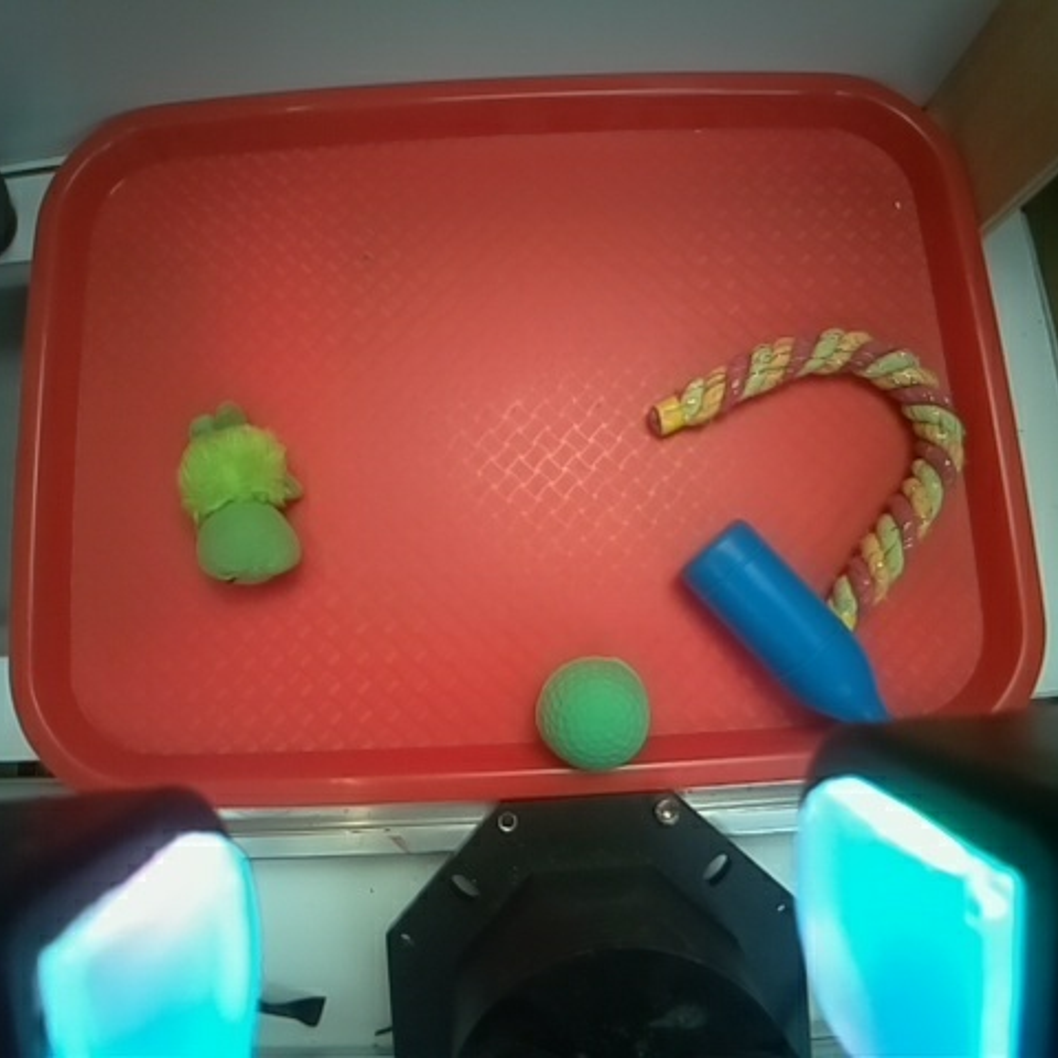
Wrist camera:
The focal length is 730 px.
**Please report the distance between the lens and the ball at x=594, y=713. Use millimetres.**
253 millimeters.

**For a two-finger grasp, how wide is the ball at x=594, y=713? Use millimetres.**
40 millimeters.

**Tell me the distance from the camera to the bottle at x=776, y=620. Use millimetres.**
261 millimeters.

